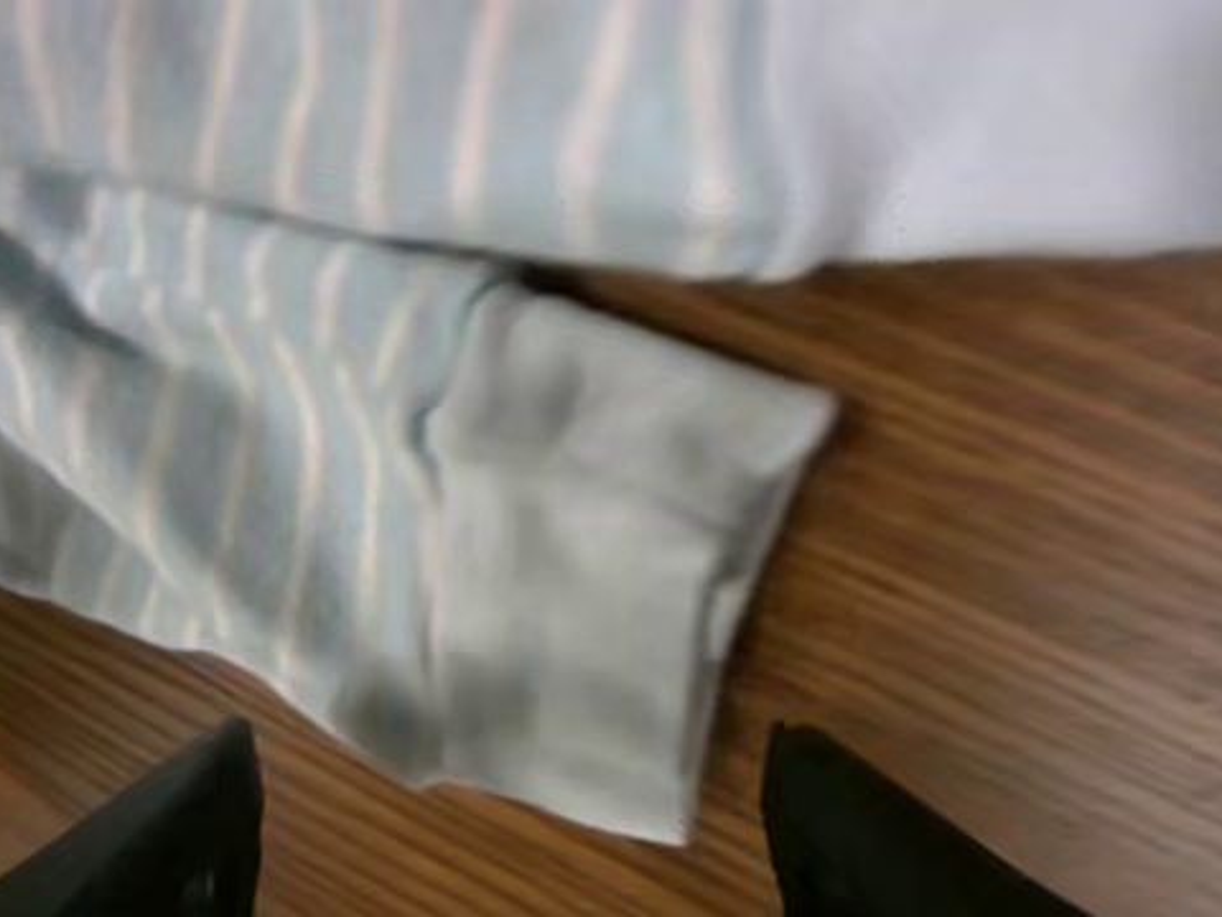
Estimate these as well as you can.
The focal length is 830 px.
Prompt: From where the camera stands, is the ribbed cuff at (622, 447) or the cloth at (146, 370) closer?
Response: ribbed cuff

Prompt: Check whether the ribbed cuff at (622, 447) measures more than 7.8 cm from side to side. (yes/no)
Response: no

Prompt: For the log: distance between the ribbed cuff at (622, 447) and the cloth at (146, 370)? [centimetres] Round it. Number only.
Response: 6

